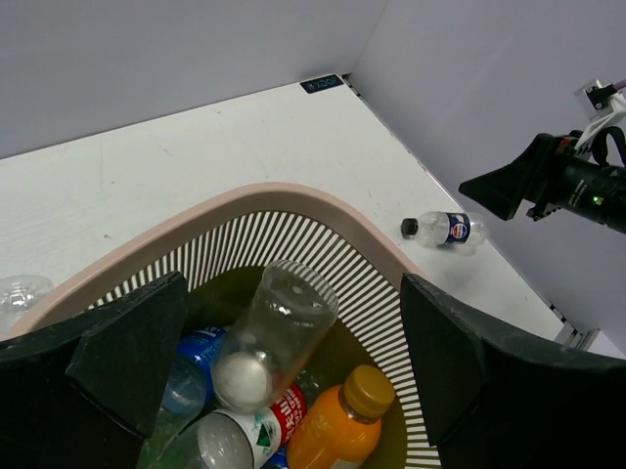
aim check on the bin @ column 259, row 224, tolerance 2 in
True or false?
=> False.
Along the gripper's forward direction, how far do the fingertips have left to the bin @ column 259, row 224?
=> 4.2 in.
